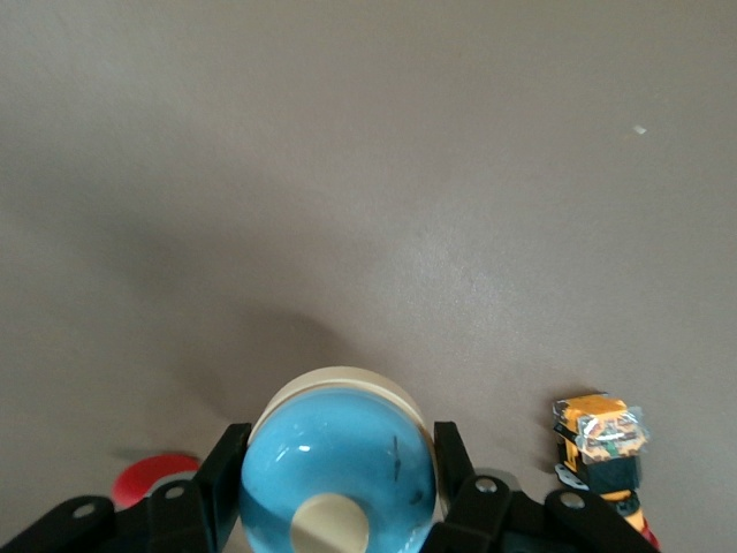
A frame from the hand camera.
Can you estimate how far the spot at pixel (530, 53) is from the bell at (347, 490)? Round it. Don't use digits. twenty-two centimetres
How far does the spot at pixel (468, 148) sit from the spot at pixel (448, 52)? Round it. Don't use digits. five centimetres
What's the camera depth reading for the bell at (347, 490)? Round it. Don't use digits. twelve centimetres
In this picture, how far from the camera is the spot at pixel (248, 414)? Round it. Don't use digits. twenty-three centimetres
